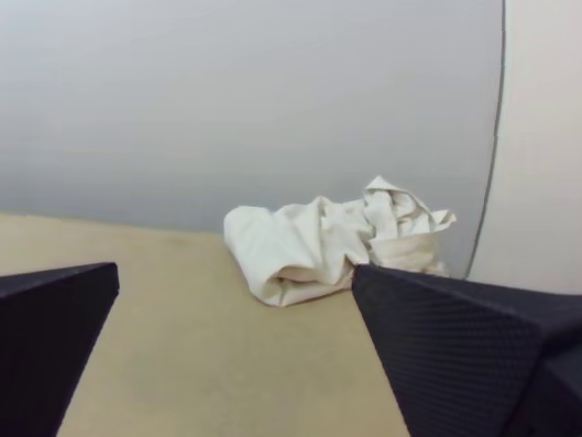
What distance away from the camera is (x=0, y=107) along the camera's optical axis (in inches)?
21.46

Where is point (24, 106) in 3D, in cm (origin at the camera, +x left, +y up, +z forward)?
(49.4, 20.2, 55.5)

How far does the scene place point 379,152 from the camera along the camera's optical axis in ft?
2.257

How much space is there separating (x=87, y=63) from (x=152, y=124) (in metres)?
0.169

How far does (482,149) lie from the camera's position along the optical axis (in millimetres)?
723

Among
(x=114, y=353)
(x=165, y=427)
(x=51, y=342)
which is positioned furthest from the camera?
(x=114, y=353)

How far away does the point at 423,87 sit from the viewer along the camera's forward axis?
66.2 centimetres

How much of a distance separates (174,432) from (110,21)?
0.631 metres

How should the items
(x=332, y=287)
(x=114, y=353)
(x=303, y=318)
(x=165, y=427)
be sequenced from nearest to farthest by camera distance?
(x=165, y=427)
(x=114, y=353)
(x=303, y=318)
(x=332, y=287)

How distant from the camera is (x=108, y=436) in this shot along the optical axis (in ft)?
0.630

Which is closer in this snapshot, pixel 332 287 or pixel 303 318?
pixel 303 318

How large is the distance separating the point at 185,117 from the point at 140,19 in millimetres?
196

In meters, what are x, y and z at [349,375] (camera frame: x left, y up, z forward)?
(-0.051, -0.130, 0.293)

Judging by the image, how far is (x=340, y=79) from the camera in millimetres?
635

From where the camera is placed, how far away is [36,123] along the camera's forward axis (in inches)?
22.45

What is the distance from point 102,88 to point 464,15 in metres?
0.718

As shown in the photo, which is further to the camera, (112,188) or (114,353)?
(112,188)

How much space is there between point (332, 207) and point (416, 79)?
34.3 cm

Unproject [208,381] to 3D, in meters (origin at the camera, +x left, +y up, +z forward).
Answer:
(0.059, -0.126, 0.266)

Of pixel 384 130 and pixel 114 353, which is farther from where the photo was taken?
pixel 384 130

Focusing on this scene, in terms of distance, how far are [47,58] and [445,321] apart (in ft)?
2.390

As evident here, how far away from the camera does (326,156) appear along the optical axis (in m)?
0.675

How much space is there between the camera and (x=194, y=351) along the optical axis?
0.297m
